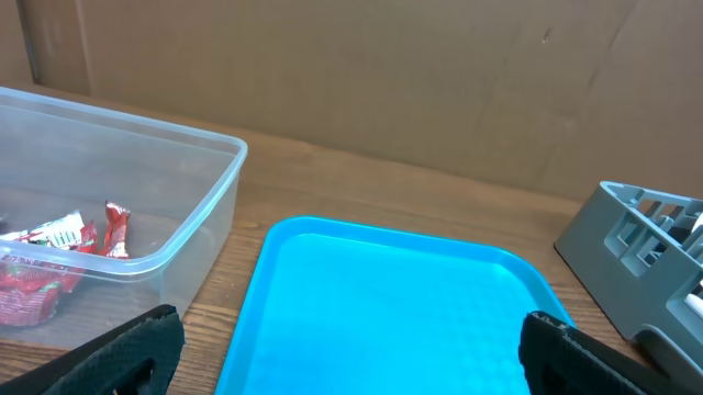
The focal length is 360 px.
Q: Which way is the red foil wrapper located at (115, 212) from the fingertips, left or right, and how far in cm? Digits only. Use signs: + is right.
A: -21.5
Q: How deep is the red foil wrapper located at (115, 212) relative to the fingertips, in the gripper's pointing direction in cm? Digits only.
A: 21.3
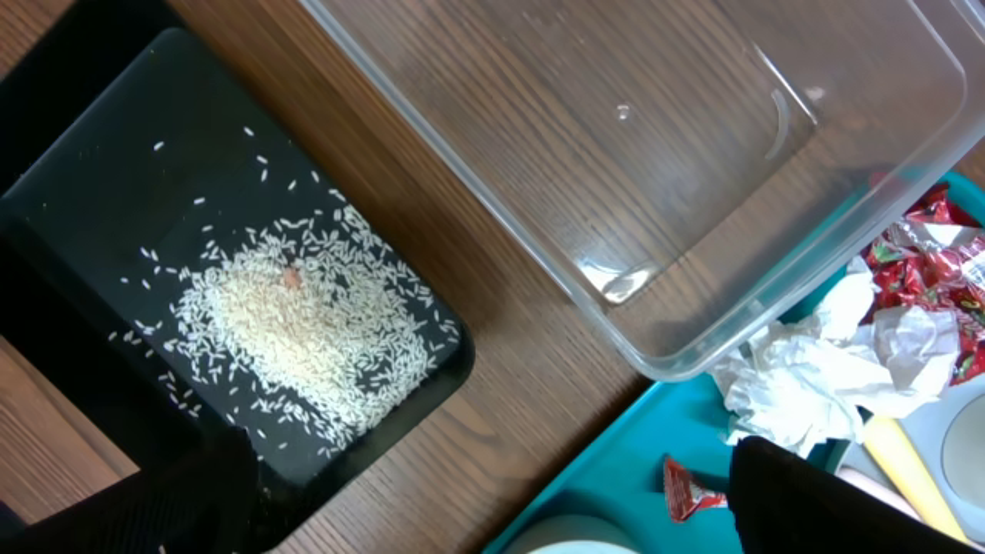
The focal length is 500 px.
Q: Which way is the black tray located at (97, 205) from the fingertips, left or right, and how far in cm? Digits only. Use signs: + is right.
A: -23.3
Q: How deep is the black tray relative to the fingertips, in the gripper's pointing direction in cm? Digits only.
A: 20.9
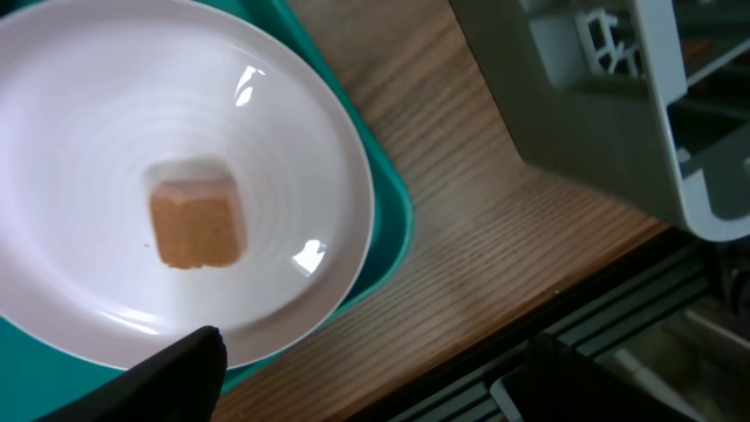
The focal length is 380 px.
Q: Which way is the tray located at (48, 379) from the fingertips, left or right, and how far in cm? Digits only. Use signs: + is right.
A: -18.8
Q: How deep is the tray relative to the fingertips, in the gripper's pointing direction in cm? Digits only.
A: 8.1
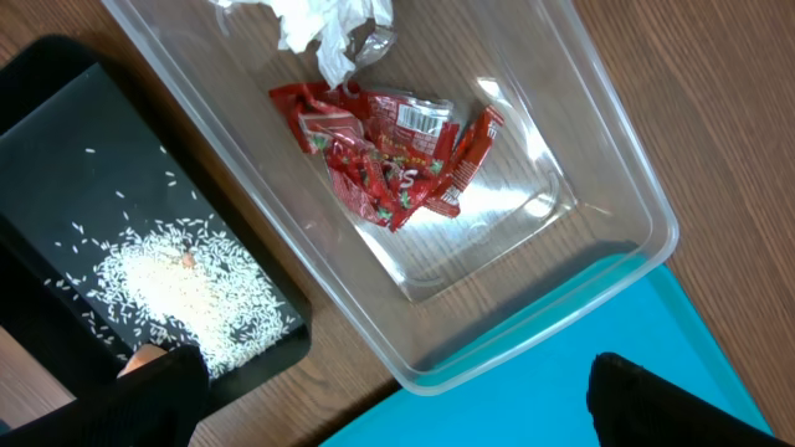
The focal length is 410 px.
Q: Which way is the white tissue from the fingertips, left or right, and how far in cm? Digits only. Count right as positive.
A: -4.8
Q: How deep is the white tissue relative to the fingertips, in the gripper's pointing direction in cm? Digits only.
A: 19.7
